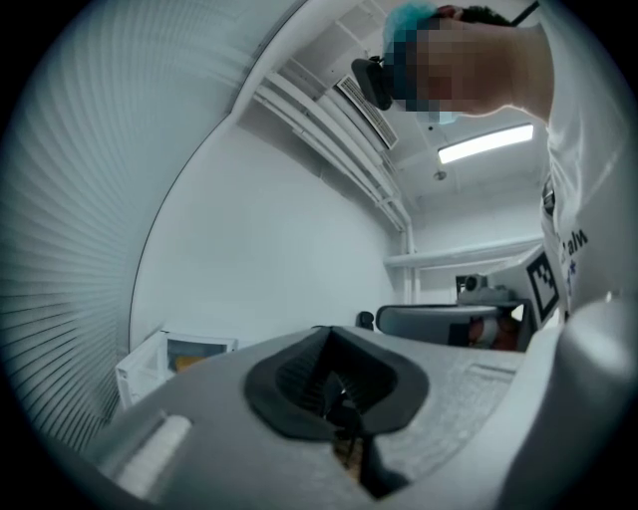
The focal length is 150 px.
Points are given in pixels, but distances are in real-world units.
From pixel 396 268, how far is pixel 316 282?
2.473 metres

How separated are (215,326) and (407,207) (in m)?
3.640

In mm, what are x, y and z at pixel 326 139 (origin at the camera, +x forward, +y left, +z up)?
(1457, -49, 1299)

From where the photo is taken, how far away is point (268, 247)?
51.05 inches

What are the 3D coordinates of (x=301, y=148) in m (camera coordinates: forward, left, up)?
(1.752, 0.273, 1.411)

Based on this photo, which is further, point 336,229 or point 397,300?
point 397,300

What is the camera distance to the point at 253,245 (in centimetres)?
120.3

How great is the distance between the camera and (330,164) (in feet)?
7.048

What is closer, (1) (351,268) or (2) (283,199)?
(2) (283,199)

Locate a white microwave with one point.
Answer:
(168, 363)

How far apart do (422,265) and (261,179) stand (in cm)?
295.1

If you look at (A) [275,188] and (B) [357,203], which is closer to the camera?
(A) [275,188]

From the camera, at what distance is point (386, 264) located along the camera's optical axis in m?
3.014

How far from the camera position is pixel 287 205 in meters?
1.498

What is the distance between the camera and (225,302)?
0.978m

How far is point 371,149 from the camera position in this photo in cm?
162.0

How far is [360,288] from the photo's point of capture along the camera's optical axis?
224.3 centimetres

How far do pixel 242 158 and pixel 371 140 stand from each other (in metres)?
1.505
